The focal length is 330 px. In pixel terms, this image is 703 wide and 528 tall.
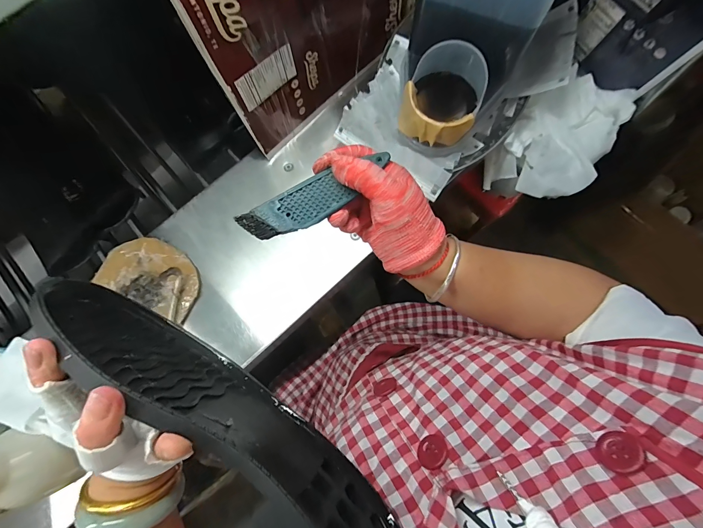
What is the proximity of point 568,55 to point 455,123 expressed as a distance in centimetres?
20.5

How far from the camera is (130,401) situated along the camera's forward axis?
0.16 metres

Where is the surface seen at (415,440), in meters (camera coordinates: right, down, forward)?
(0.050, 0.138, 0.256)

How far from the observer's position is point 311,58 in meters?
0.42

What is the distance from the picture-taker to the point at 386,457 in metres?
0.25

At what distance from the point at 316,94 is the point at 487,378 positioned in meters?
0.43

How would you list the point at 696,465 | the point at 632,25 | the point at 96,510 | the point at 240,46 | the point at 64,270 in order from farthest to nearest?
the point at 64,270 > the point at 632,25 > the point at 240,46 > the point at 96,510 > the point at 696,465

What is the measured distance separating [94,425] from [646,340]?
0.33 meters

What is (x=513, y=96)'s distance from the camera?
0.45m

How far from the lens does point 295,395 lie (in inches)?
21.29

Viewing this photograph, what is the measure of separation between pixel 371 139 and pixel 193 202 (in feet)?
0.91

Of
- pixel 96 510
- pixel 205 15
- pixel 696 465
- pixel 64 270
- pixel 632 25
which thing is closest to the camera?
pixel 696 465

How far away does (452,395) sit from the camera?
0.881ft

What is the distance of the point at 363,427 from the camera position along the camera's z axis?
0.28 m

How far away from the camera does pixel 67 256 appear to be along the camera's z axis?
0.48 meters

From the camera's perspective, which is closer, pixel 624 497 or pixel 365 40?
pixel 624 497

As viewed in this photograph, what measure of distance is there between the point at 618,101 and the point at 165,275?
675mm

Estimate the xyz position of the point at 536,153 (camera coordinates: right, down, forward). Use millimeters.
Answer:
(251, -150, 446)

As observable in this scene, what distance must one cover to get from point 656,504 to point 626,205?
0.91m

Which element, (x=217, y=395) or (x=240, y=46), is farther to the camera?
(x=240, y=46)

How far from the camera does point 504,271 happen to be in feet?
0.97

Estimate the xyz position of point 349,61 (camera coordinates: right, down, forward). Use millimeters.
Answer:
(-3, -297, 481)

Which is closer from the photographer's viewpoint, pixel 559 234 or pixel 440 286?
pixel 440 286
